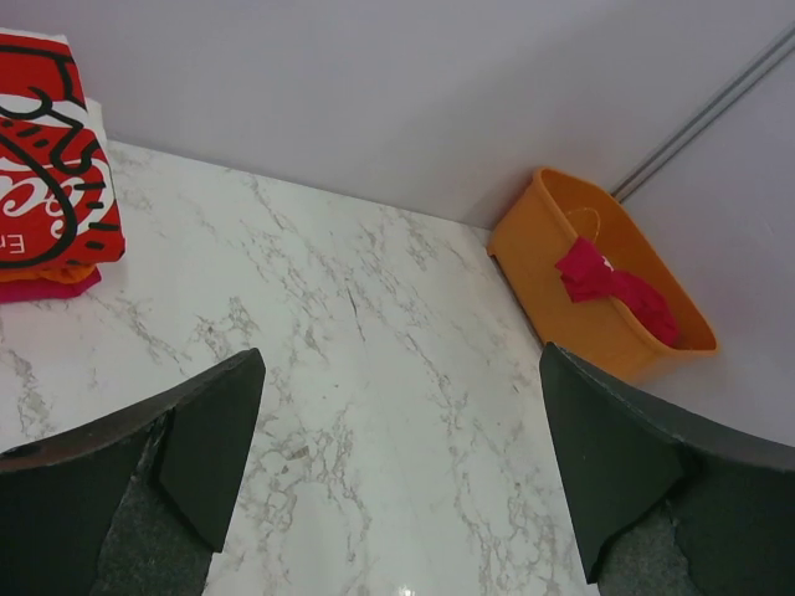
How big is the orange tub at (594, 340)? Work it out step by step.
True span ≈ 35.6 cm
Opposite edges: (523, 195), (657, 374)
Span in the image = √((657 - 523)² + (374 - 195)²) = 224 px
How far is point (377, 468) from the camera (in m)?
0.503
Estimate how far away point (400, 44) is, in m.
0.590
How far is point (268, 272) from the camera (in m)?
0.584
